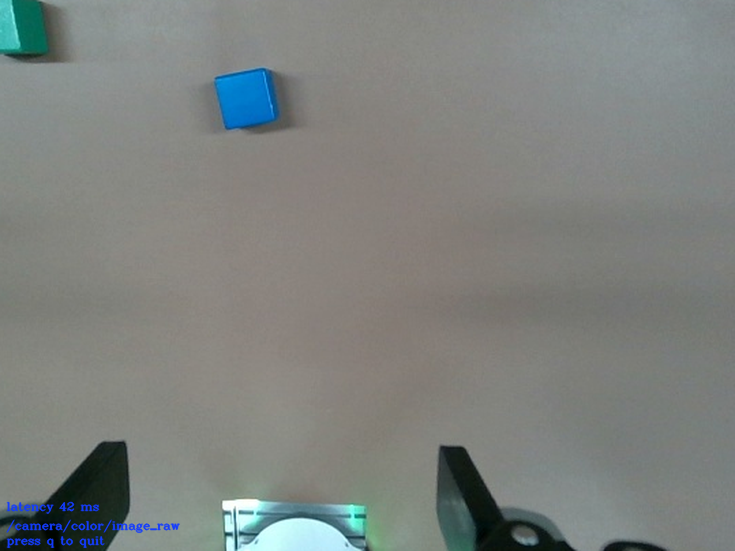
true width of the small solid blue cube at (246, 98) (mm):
55
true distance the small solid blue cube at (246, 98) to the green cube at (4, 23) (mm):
230
